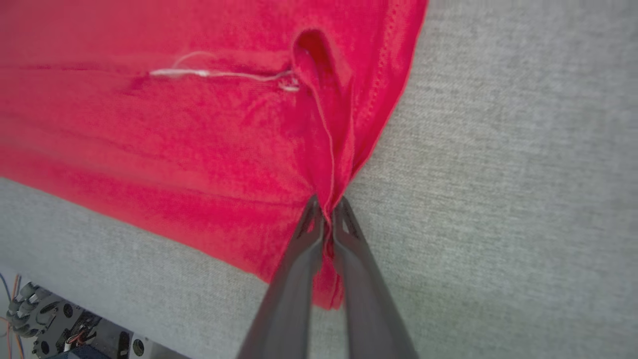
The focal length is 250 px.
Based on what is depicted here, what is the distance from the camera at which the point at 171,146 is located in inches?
4.37

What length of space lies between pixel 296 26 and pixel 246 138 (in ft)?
0.157

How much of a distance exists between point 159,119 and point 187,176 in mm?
30

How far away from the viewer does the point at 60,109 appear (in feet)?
0.400

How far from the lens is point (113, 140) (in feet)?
0.384

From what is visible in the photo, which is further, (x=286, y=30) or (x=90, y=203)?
(x=90, y=203)

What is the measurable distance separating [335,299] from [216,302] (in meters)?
0.062

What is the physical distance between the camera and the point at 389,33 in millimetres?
86

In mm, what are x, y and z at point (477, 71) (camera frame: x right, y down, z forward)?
(57, -38, 85)

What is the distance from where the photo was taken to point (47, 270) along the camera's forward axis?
0.492 feet

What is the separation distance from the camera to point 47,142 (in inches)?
4.97

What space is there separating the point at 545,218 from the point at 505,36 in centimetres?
6.6

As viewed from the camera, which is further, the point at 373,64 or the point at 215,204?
the point at 215,204

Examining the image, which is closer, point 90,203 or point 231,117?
point 231,117

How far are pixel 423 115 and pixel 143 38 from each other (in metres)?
0.126

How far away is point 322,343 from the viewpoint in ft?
0.353

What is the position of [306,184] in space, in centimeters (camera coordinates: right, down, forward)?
(-0.4, 0.2, 9.8)

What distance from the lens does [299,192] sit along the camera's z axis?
0.099 metres

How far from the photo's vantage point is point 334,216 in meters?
0.088

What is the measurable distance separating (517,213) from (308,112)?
8.5 centimetres

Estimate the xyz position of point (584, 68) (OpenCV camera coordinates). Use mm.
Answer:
(91, -38, 78)
